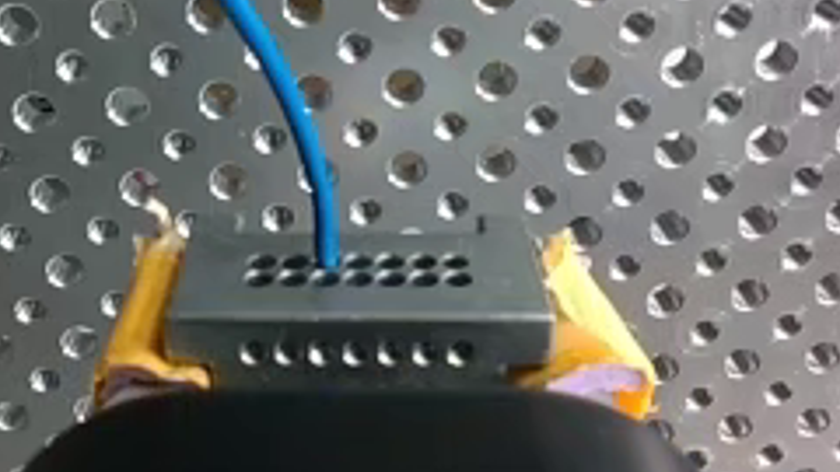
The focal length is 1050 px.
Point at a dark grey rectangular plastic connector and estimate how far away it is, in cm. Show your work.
Position in the image: (428, 316)
Edges: (173, 304), (547, 304)
Apparent size = 547 - 173 = 374 px
True size: about 3.9 cm
Depth = focal length * true size / apparent size = 1050 * 3.9 / 374 = 10.9 cm
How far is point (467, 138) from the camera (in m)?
0.234
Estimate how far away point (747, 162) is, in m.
0.239
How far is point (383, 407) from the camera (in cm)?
8.0
